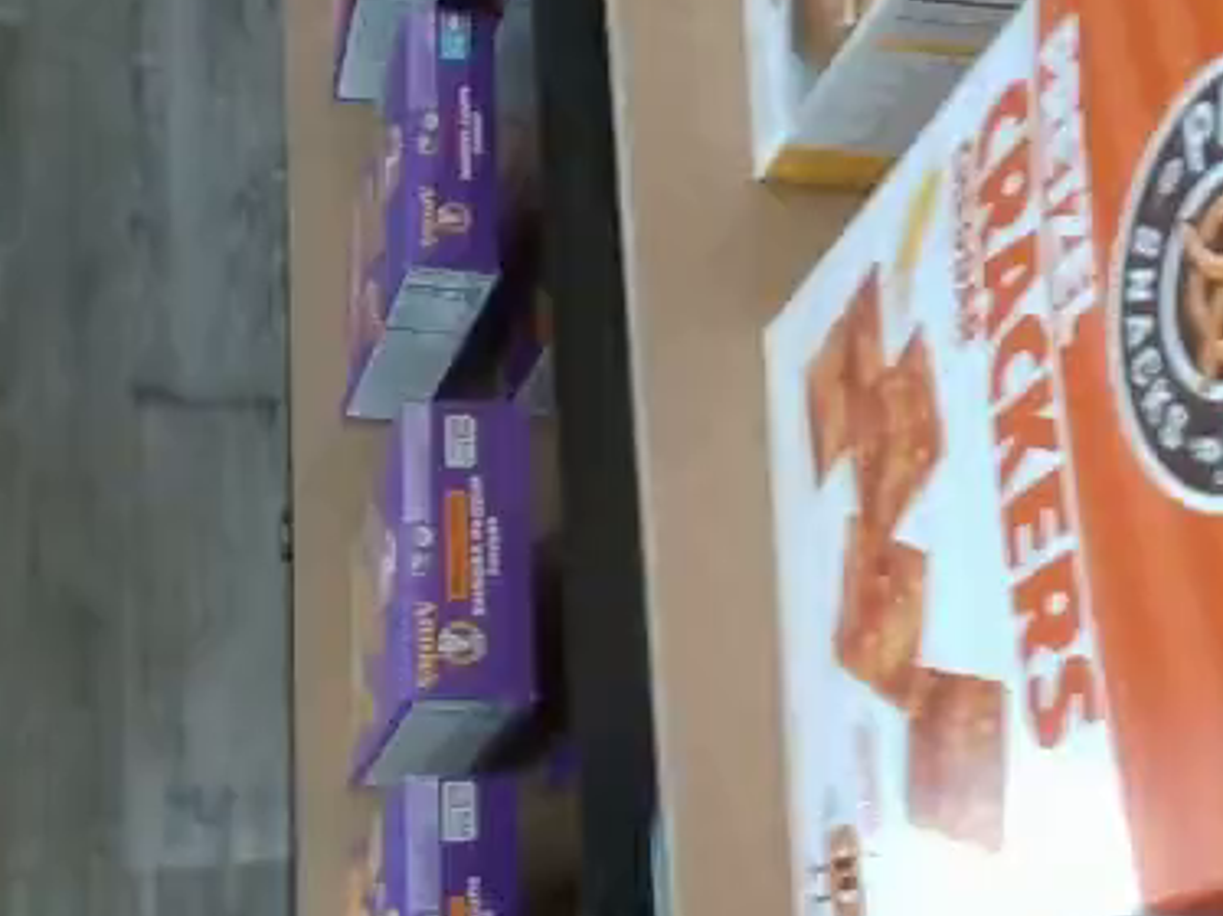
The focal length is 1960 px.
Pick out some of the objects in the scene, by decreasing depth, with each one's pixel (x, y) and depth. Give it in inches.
- purple snack box: [426, 246]; 36.4 in
- purple snack box: [446, 652]; 33.5 in

